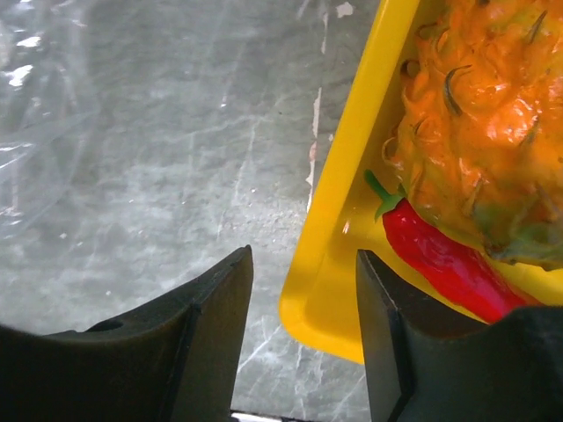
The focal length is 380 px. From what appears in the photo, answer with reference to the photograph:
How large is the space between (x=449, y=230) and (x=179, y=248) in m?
0.16

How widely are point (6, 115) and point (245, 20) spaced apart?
14.7 centimetres

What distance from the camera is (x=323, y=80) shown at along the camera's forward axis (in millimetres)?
189

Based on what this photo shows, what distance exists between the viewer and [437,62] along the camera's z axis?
0.370 feet

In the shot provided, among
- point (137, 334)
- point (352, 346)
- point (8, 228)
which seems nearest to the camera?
point (137, 334)

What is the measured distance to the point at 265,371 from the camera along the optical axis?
0.835 feet

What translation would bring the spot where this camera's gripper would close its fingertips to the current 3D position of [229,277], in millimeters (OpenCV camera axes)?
(-24, 1, -36)

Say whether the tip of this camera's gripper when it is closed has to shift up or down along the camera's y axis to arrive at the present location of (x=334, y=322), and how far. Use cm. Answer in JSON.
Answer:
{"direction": "down", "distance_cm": 3.1}

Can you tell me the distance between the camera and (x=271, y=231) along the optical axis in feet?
0.72

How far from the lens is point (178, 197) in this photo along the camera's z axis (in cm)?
22.5

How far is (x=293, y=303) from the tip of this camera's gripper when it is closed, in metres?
0.03

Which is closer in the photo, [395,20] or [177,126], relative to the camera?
[395,20]

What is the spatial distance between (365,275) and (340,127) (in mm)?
54

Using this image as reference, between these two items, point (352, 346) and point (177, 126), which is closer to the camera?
point (352, 346)

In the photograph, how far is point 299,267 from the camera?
15.6cm

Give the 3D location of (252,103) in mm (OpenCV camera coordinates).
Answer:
(-15, -56, 200)

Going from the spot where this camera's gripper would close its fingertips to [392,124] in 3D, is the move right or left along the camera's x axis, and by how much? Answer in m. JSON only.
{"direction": "right", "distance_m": 0.034}

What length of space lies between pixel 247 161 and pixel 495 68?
137 millimetres

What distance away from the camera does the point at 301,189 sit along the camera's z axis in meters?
0.21

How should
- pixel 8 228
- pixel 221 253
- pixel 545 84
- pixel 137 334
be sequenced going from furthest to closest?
1. pixel 8 228
2. pixel 221 253
3. pixel 545 84
4. pixel 137 334

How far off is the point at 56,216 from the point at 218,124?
0.12 m

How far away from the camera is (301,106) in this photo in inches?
7.69

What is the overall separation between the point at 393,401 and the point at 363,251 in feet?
0.22

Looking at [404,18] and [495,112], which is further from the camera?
[404,18]

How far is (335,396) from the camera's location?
9.90 inches

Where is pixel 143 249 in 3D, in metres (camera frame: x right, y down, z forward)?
(-0.083, 0.023, 0.240)

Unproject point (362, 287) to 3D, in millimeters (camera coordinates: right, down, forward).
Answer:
(27, 25, 122)
